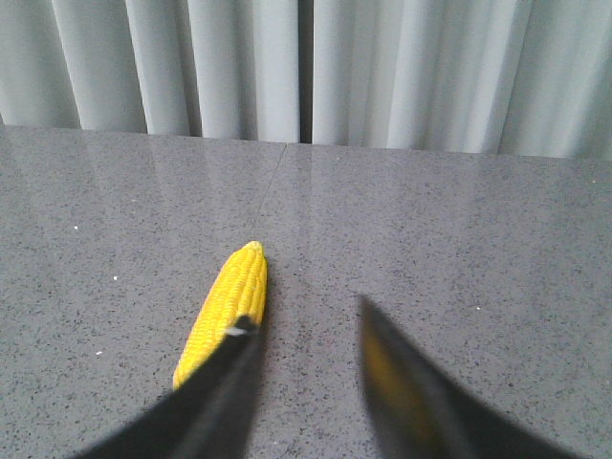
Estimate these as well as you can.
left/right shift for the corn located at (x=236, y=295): Left by 6 centimeters
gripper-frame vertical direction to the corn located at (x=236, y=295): Down
